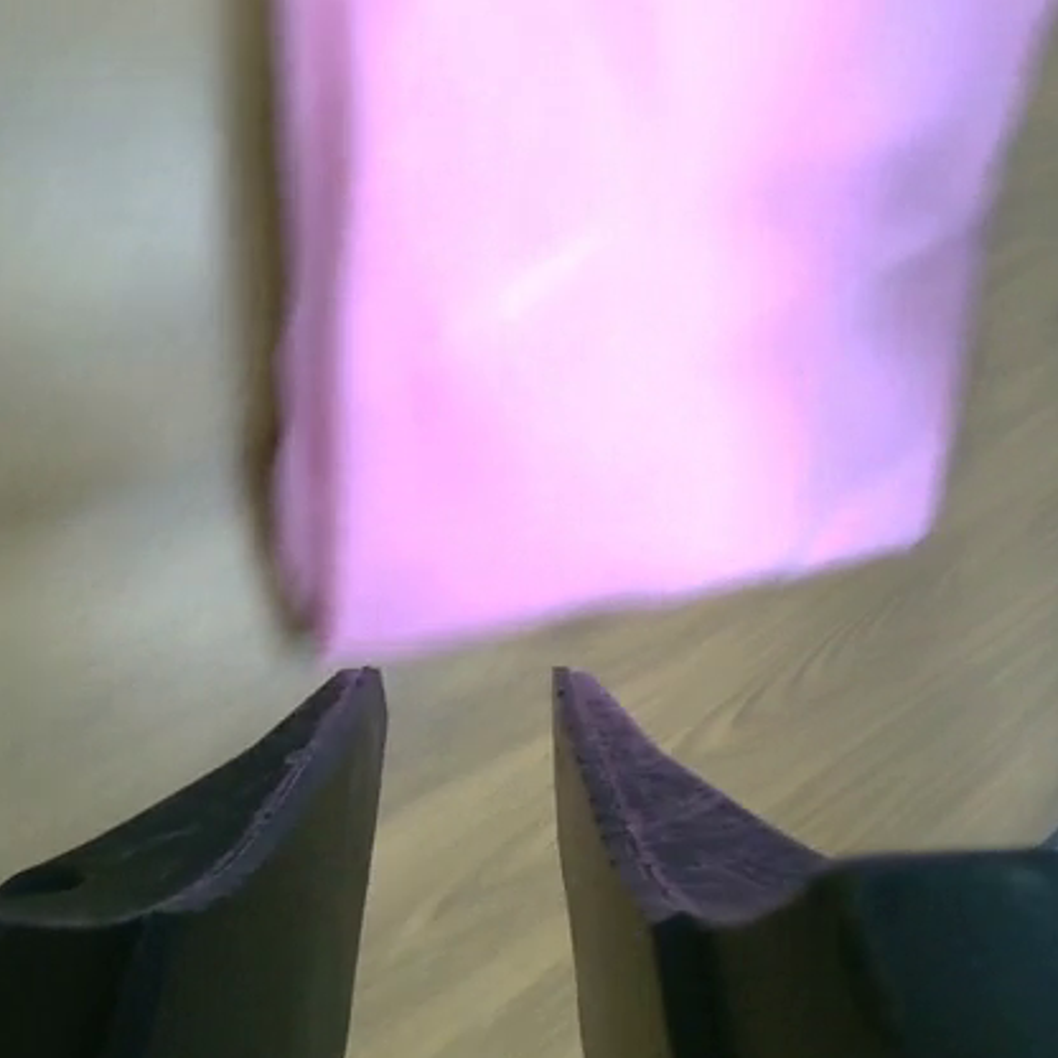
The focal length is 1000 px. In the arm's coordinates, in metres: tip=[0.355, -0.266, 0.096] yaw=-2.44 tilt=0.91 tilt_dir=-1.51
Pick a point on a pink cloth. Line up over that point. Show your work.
Pink cloth: at (637, 222)
Going straight down, the gripper lands at: (232, 590)
Gap right in the picture ≈ 0.110 m
Gap up in the picture ≈ 0.084 m
Picture right, in the arm's axes = (cos(yaw), sin(yaw)) = (cos(-2.44), sin(-2.44)) = (-0.764, -0.645)
Picture up, in the arm's axes = (-sin(yaw), cos(yaw)) = (0.645, -0.764)
Move = gap right · picture right + gap up · picture up = 0.110 · (-0.764, -0.645) + 0.084 · (0.645, -0.764) = (-0.030, -0.135) m
Goal = tip + move = (0.355, -0.266) + (-0.030, -0.135) = (0.325, -0.401) m
Length of the move = √((-0.030)² + (-0.135)²) = 0.138 m
Lined up before moving (within 0.02 m)? 0.138 ≥ 0.02, so no
